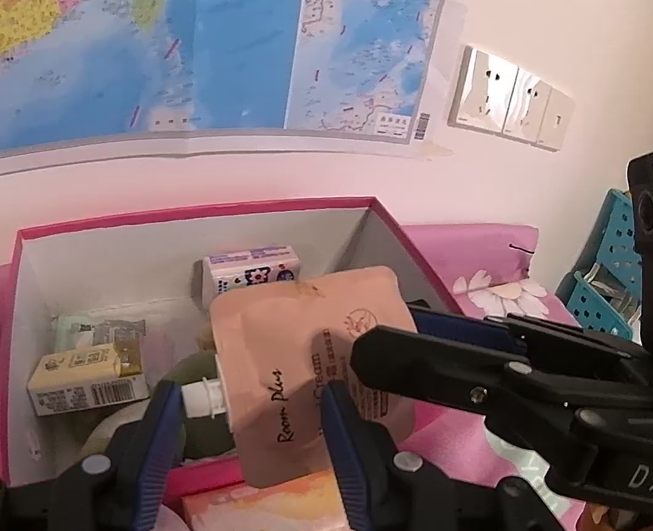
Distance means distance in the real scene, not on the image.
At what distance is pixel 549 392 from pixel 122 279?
27.2cm

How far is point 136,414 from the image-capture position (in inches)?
6.91

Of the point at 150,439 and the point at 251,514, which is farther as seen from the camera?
the point at 251,514

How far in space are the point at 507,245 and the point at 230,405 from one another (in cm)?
49.3

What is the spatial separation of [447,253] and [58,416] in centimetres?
42.1

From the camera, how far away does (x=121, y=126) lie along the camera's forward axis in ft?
0.73

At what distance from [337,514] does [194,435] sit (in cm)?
8.5

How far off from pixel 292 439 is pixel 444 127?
1.101 ft

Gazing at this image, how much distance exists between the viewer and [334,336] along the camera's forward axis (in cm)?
12.8

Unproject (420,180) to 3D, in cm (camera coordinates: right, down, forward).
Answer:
(10.0, -8.8, 38.5)

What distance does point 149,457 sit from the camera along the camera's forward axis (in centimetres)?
7.1

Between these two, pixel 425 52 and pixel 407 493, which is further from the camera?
pixel 425 52

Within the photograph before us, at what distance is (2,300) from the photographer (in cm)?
21.7

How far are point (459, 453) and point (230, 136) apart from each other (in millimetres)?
299

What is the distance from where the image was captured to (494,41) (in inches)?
12.29

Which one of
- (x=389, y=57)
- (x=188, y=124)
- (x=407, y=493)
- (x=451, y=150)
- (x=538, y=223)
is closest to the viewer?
(x=407, y=493)

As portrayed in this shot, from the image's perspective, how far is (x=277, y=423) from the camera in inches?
4.53

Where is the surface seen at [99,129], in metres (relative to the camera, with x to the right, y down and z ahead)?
(-0.149, -0.098, 0.216)

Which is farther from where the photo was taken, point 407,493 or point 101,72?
point 101,72

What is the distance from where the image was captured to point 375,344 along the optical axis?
11.6 cm

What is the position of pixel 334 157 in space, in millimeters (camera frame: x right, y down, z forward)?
(9, -93, 324)

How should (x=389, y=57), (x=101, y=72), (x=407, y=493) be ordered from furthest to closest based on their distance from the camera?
(x=389, y=57) → (x=101, y=72) → (x=407, y=493)

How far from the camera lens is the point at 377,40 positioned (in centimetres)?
26.9
